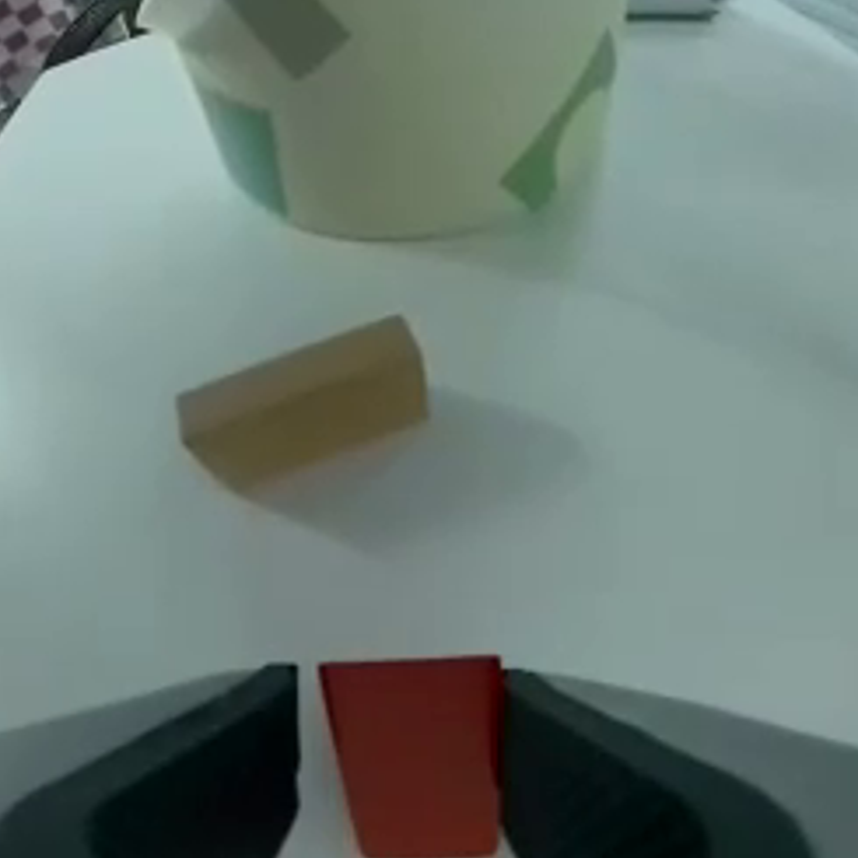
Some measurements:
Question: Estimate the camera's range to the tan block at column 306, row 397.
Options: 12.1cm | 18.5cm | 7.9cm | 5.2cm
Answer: 12.1cm

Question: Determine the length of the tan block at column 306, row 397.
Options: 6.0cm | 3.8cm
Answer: 6.0cm

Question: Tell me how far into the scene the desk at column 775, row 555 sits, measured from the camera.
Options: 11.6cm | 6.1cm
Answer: 11.6cm

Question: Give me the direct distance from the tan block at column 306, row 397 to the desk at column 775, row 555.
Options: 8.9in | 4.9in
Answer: 4.9in

